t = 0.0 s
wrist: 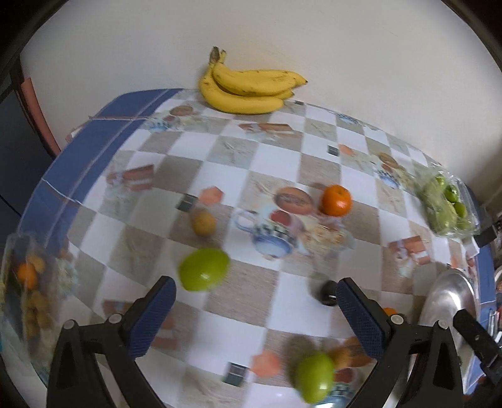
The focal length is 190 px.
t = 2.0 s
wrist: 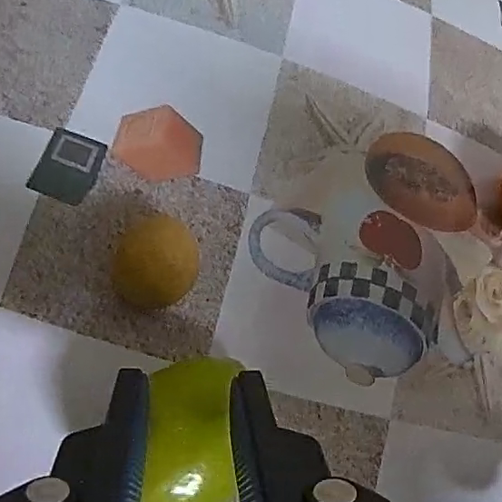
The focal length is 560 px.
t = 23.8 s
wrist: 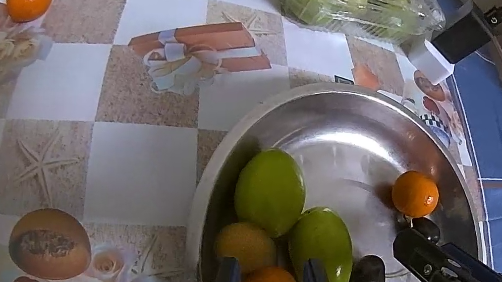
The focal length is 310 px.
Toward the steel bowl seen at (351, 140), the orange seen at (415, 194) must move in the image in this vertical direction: up.
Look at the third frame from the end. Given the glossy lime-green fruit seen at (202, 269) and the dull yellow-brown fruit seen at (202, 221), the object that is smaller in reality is the dull yellow-brown fruit.
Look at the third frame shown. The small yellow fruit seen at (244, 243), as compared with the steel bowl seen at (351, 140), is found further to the left in the image.
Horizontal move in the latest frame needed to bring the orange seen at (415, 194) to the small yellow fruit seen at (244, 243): left.
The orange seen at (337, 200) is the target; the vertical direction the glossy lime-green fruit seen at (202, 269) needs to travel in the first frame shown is up.
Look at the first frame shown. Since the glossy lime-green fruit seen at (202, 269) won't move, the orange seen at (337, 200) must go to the left in the image to meet it.
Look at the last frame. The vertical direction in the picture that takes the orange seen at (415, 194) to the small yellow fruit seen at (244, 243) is down.
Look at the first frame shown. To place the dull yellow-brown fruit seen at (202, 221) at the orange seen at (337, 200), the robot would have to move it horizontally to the right in the image.
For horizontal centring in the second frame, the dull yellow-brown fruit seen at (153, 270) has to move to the right.
